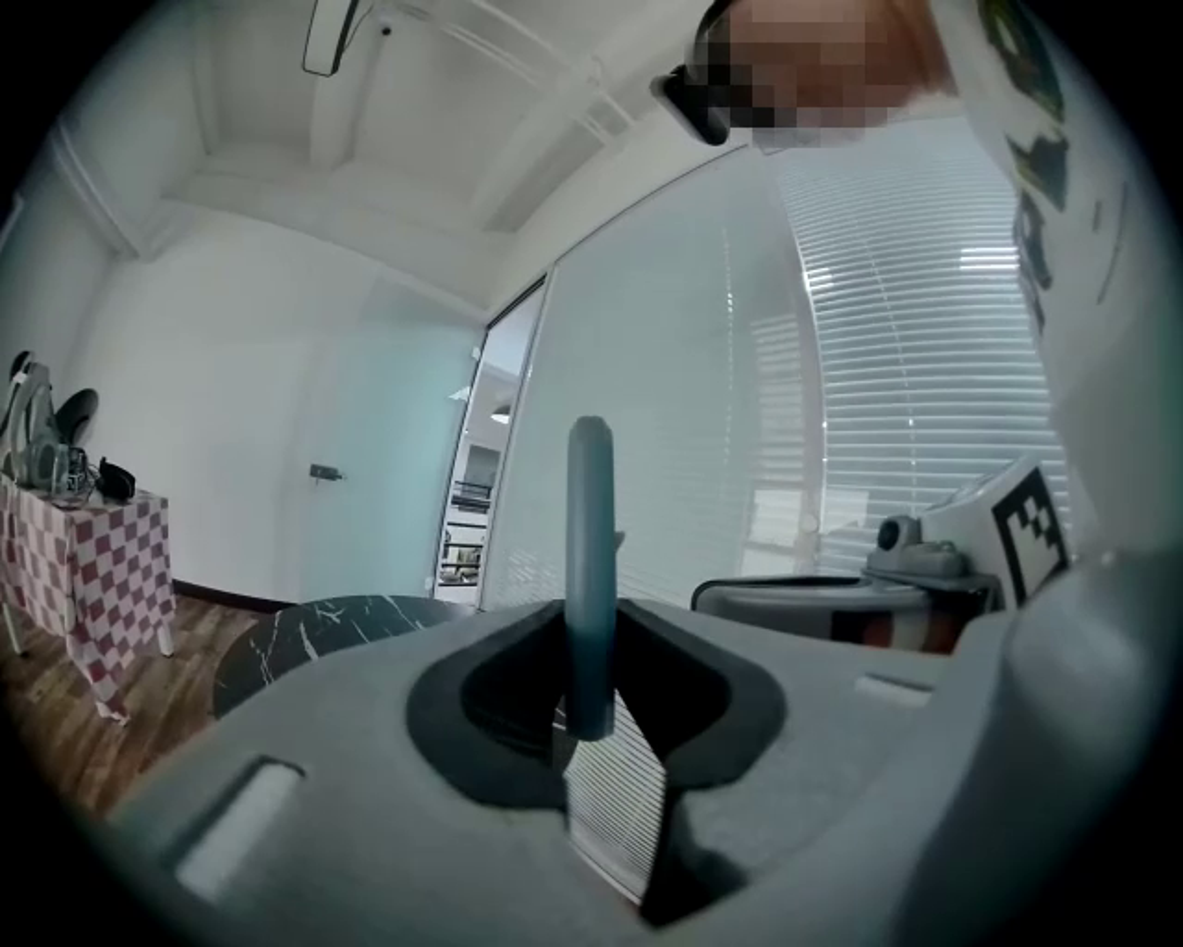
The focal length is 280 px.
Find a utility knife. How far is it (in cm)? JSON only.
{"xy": [588, 553], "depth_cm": 9.7}
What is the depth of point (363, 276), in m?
1.463
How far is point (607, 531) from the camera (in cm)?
9.9
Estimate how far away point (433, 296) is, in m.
1.846
